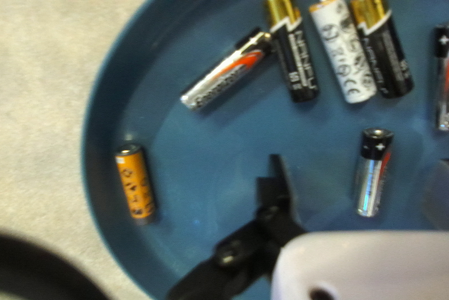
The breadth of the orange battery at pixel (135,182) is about 1.5 cm.
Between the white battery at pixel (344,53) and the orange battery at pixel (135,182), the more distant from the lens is the orange battery.
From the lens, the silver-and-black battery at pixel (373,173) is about 15.7 cm away.
